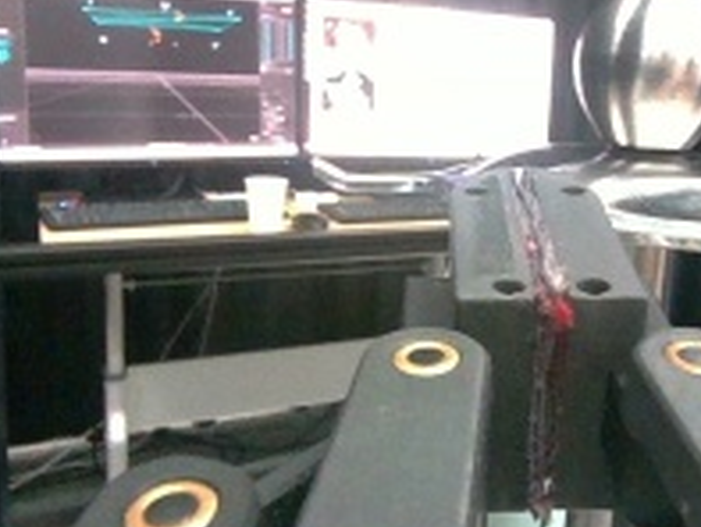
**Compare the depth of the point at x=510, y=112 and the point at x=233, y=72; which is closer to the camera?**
the point at x=233, y=72

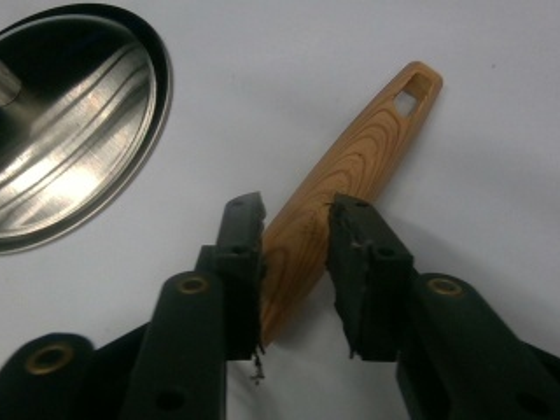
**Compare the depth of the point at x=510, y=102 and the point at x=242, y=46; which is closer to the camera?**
the point at x=510, y=102

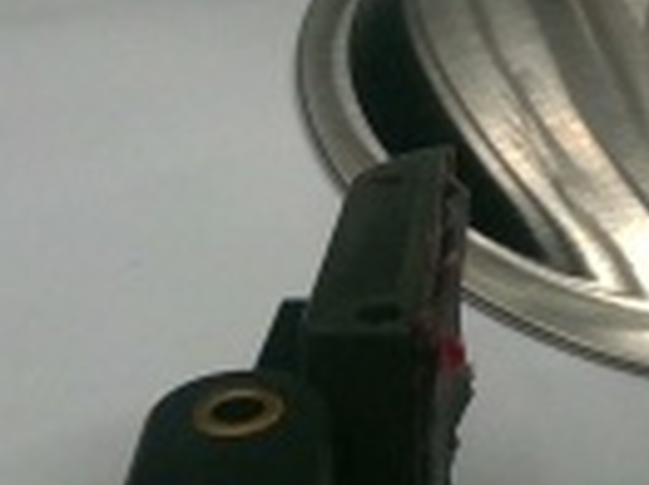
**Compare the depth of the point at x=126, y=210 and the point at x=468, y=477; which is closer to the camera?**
the point at x=468, y=477

